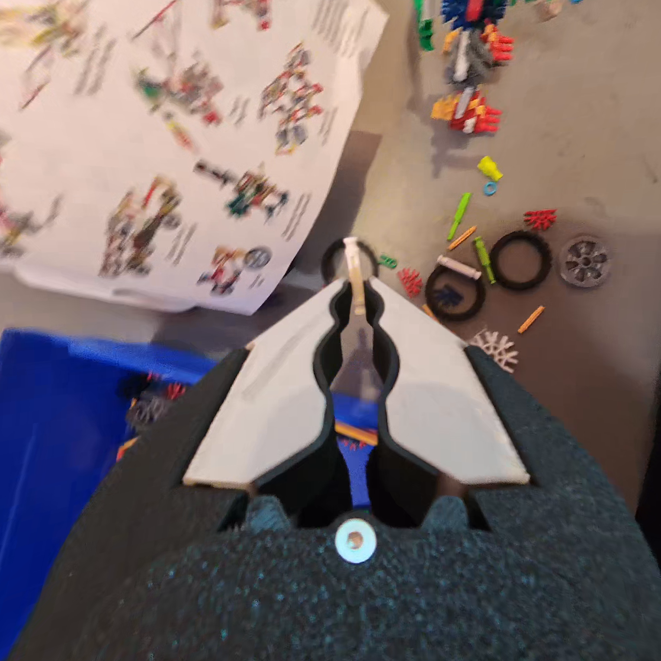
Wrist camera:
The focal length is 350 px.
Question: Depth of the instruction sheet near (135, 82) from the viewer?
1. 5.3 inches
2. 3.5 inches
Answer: 1

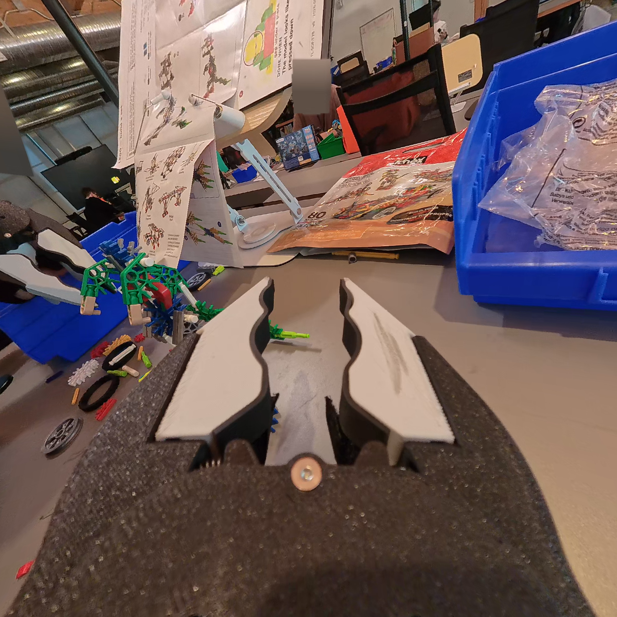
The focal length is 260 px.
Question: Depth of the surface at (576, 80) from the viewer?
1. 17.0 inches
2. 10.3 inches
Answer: 2

